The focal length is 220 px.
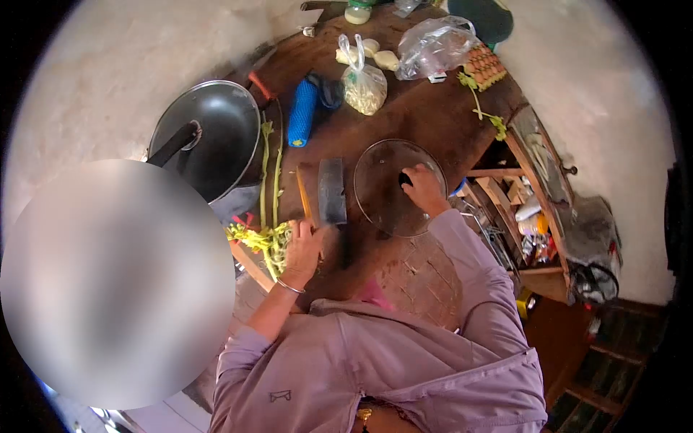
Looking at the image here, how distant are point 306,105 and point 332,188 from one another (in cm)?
23.0

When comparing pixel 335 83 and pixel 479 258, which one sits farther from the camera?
pixel 335 83

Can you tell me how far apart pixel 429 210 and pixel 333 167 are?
10.23 inches

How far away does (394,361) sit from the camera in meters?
0.23

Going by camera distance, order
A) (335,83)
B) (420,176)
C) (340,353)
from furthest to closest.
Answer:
(335,83) > (420,176) > (340,353)

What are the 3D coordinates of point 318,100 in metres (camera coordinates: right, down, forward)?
(-0.068, -0.320, 0.532)

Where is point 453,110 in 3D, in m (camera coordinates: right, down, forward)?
(0.369, -0.365, 0.615)

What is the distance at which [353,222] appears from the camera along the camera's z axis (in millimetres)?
567

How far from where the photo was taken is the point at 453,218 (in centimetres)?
38.1

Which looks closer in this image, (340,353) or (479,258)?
(340,353)

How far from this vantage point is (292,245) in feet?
1.41

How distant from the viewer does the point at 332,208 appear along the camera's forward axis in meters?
0.55

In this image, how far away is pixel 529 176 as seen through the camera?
0.75 m

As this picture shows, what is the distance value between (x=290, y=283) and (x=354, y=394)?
0.26m

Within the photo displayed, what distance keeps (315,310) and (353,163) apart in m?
0.40

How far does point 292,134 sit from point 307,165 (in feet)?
0.29

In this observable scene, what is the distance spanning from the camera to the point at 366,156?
1.874 feet

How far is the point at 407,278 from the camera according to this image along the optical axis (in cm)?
132.8

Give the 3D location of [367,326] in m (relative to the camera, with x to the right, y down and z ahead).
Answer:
(0.038, 0.172, 0.327)

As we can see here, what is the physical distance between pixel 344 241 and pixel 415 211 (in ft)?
0.71

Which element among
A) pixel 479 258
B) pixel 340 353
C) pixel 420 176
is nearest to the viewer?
pixel 340 353

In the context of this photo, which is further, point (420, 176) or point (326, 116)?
point (326, 116)

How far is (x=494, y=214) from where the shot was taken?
1484mm
